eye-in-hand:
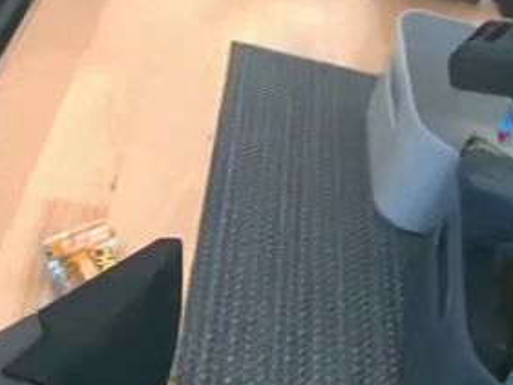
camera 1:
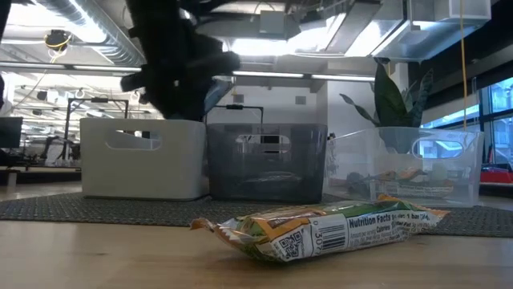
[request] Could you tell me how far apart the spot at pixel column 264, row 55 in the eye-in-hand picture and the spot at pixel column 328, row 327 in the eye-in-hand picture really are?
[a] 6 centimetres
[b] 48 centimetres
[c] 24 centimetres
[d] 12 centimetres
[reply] c
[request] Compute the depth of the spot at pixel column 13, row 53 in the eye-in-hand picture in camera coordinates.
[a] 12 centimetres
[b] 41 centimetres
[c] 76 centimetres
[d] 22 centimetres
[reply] b
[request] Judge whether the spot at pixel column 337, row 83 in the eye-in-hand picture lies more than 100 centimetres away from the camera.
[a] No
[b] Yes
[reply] a
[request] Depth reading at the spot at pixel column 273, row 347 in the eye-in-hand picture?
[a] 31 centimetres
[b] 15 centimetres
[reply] a
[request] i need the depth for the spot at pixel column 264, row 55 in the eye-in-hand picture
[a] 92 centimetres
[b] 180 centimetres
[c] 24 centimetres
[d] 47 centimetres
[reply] d
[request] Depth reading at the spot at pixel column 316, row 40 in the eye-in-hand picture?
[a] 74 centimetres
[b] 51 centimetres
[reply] b
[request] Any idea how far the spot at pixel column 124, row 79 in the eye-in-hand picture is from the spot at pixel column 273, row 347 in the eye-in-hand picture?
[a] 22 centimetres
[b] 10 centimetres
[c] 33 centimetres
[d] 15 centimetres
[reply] a
